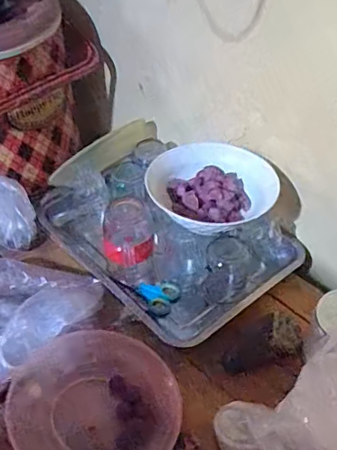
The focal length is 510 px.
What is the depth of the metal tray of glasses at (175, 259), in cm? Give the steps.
Edge pixels: (38, 213), (300, 213)
Actual size ≈ 42.8 cm
Apparent size = 300 - 38 = 262 px
Distance = focal length * actual size / apparent size = 510 * 42.8 / 262 = 83.3 cm
